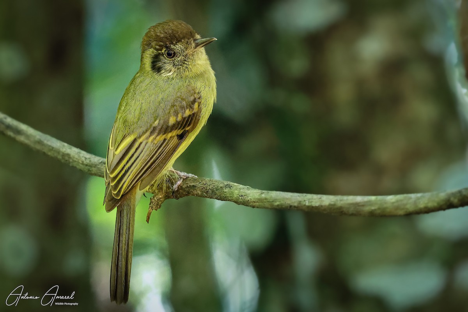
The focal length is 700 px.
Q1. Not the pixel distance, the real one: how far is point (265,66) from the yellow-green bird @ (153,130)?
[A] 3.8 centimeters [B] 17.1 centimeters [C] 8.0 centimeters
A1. [C]

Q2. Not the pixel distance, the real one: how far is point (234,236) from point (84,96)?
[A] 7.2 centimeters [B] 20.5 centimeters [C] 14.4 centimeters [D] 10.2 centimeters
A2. [D]

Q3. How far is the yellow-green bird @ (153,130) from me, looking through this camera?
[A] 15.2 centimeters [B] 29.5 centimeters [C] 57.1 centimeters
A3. [B]

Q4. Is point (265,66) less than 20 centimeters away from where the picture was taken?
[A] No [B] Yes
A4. [A]

